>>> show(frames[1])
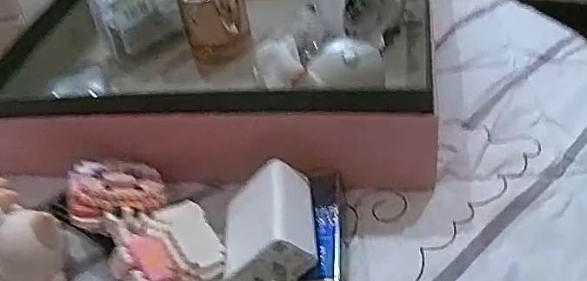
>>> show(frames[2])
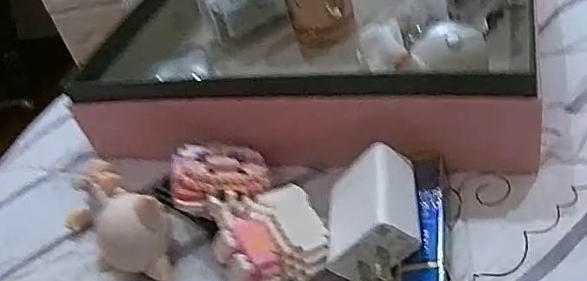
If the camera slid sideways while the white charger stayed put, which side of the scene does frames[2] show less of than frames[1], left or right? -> right
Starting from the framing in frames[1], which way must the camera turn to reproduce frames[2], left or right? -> left
